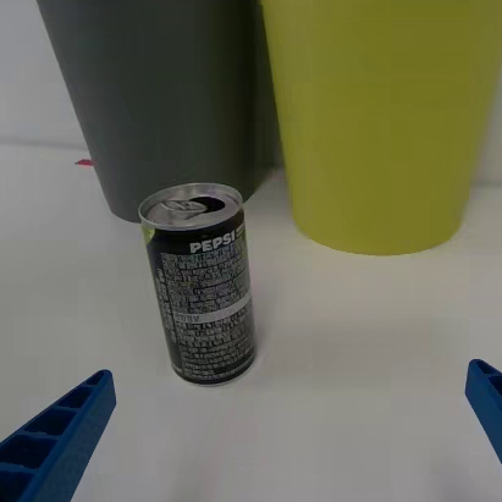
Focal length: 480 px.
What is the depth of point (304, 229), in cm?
42.6
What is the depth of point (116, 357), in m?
0.298
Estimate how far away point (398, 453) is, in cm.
23.2
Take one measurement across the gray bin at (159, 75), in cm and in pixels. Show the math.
Actual size ≈ 16.7 cm
Edge pixels: (67, 88), (256, 73)
Apparent size = √((256 − 67)² + (88 − 73)²) = 190 px
